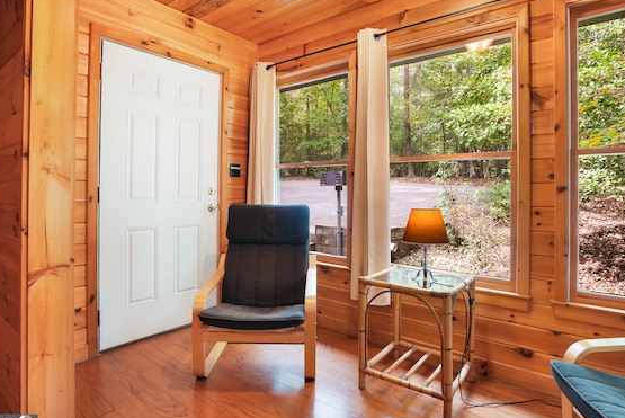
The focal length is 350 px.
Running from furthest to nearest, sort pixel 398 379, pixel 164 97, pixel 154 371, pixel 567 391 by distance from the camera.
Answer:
pixel 164 97 → pixel 154 371 → pixel 398 379 → pixel 567 391

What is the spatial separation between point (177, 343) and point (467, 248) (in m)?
2.07

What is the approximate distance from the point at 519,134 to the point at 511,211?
0.44 metres

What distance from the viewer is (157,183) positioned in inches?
103

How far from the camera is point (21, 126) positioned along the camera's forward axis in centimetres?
137

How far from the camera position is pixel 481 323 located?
207 centimetres

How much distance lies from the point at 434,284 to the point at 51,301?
5.59ft

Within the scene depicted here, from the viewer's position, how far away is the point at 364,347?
6.37ft

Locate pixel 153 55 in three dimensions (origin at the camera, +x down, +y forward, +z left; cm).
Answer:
(-112, 258, 115)

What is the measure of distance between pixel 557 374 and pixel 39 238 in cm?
193

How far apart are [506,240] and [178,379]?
205 cm

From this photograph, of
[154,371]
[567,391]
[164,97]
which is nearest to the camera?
[567,391]

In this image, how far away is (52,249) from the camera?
1401 millimetres

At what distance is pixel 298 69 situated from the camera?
295cm

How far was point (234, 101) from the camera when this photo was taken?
123 inches

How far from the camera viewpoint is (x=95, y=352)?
2.34 meters

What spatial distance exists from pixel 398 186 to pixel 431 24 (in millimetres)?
1078

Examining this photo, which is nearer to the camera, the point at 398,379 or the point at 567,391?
the point at 567,391

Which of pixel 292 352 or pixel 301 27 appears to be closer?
pixel 292 352

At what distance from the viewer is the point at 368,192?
2333 mm

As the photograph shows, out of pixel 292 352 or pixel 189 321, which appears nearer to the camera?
pixel 292 352

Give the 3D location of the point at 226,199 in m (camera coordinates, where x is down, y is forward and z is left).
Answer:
(-0.08, 3.05, 0.73)

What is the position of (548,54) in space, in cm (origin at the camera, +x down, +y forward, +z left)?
(-83, 181, -127)
